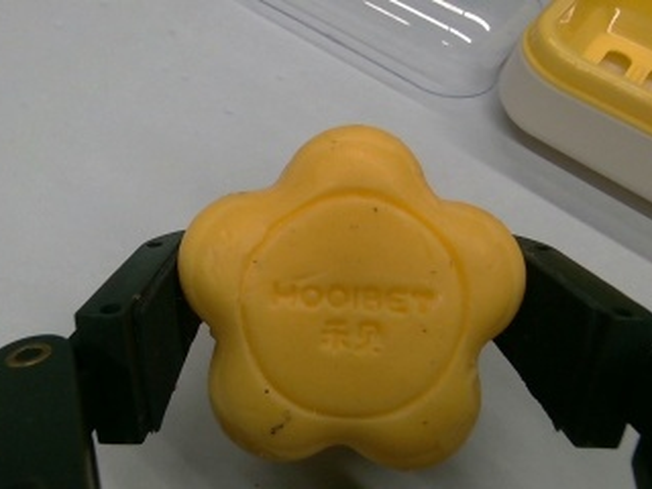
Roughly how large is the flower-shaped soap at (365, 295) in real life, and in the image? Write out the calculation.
Real span ≈ 5.5 cm
Edge pixels: (182, 283), (515, 306)
Span in pixels = √((515 − 182)² + (306 − 283)²) = 334 px
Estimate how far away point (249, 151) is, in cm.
15.7
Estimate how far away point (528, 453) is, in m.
0.113
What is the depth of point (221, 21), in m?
0.192
